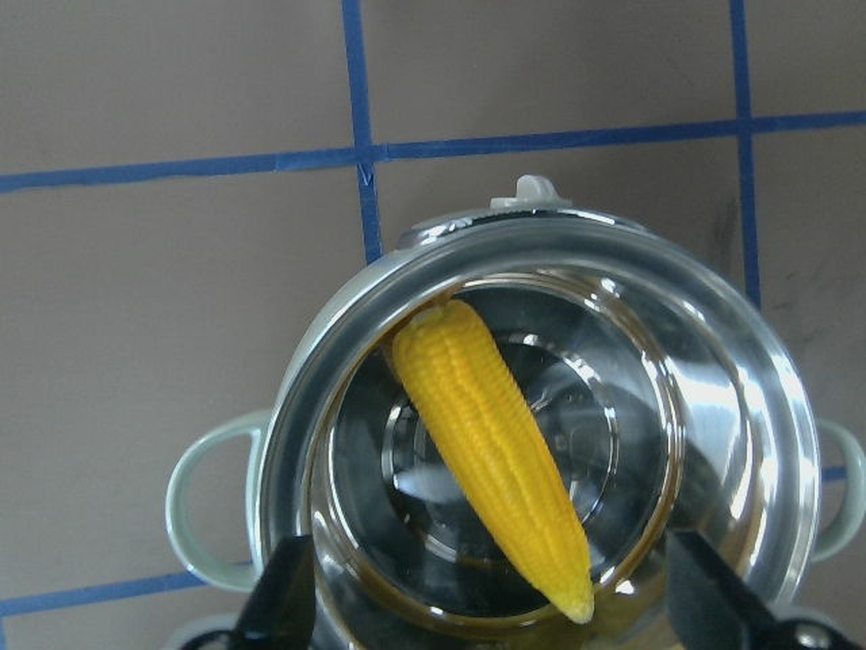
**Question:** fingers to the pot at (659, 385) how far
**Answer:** Around 19.4 centimeters, I'd say.

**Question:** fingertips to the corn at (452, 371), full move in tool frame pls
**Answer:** It's 0.5 centimeters to the left, 2.5 centimeters up and 12.2 centimeters forward.

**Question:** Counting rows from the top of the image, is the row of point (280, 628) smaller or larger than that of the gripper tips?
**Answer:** The row number is larger for point (280, 628).

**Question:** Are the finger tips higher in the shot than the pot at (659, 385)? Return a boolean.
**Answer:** False.

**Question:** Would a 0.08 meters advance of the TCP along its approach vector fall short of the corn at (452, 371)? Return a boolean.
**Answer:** True

